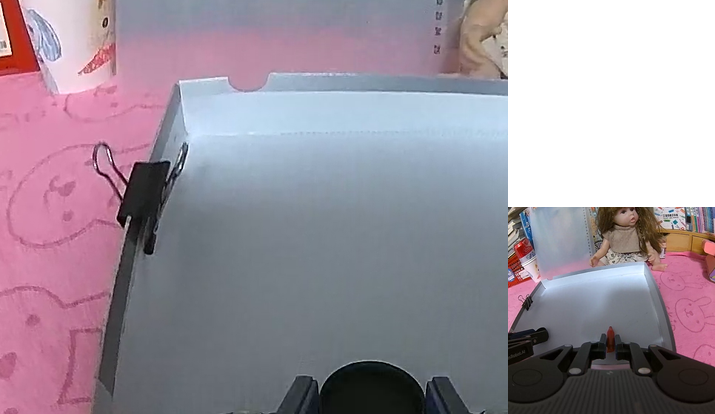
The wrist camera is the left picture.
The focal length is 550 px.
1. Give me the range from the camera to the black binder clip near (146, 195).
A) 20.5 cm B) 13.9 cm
A) 20.5 cm
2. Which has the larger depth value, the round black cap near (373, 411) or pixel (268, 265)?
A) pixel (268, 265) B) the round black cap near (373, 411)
A) pixel (268, 265)
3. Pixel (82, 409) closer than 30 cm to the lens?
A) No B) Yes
B) Yes
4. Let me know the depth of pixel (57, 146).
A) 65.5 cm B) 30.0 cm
B) 30.0 cm
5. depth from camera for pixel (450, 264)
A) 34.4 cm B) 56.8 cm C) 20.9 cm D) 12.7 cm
C) 20.9 cm
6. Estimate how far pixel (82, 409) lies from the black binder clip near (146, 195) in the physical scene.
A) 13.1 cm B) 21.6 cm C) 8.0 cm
C) 8.0 cm
